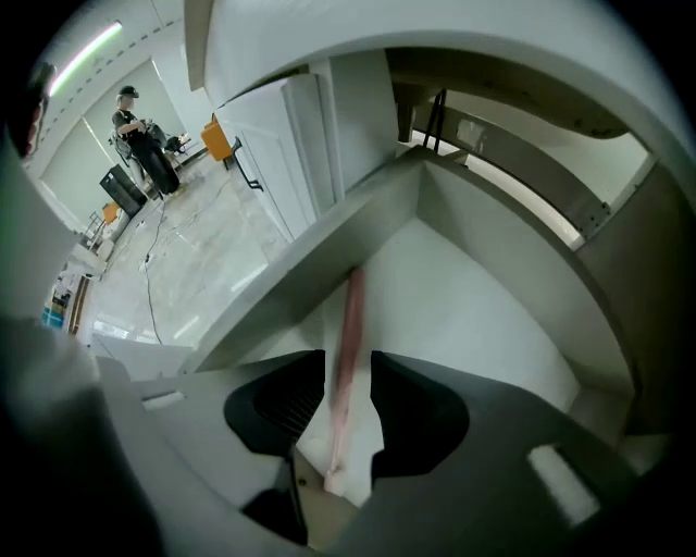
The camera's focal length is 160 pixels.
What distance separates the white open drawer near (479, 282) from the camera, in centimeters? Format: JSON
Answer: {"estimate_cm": 10}
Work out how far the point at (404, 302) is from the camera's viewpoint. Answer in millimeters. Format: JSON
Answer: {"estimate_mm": 110}
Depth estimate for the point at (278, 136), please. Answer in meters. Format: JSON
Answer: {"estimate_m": 0.08}
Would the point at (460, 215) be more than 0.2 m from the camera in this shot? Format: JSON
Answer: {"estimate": false}
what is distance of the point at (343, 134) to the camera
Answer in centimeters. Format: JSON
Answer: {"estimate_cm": 7}
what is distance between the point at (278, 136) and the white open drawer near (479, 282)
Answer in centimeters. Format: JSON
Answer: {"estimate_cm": 17}
